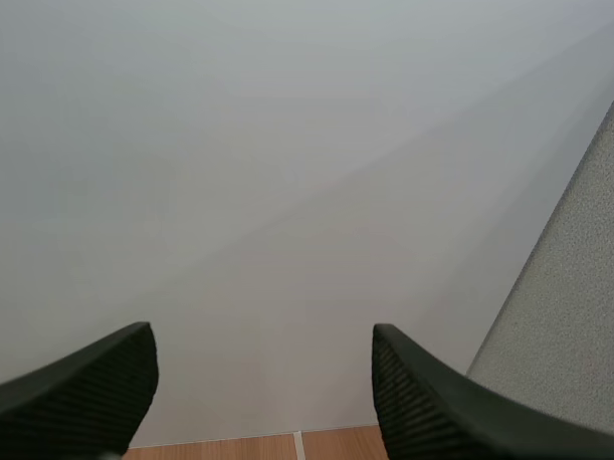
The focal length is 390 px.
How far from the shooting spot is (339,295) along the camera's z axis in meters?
0.46

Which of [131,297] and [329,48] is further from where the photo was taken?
[131,297]

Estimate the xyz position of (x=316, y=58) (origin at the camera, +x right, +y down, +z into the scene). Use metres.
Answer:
(0.007, -0.135, 0.305)

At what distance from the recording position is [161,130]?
1.030 feet

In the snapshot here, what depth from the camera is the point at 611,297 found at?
398 mm

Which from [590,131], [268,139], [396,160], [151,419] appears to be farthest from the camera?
[151,419]

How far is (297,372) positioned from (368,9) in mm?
432

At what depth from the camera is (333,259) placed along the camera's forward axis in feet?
1.40

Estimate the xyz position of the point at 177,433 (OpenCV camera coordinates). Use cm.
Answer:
(-18.5, 29.0, 54.9)

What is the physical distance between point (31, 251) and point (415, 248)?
15.13 inches

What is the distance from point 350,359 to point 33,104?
17.70 inches

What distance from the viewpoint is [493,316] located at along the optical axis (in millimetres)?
547

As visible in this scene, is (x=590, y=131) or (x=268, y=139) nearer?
(x=268, y=139)

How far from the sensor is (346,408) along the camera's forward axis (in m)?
0.59

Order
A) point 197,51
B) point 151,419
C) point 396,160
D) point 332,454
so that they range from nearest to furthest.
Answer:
point 197,51 → point 396,160 → point 151,419 → point 332,454

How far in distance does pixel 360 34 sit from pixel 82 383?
0.988 ft

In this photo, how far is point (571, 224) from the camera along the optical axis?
0.44 m

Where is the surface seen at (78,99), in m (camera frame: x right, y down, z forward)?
(-0.171, -0.098, 0.290)

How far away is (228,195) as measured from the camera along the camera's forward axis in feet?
1.18

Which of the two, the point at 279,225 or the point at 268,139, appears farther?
the point at 279,225

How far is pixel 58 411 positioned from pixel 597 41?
0.46 m

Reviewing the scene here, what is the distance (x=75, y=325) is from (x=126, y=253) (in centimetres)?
11.3

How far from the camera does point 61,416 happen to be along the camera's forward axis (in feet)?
0.24
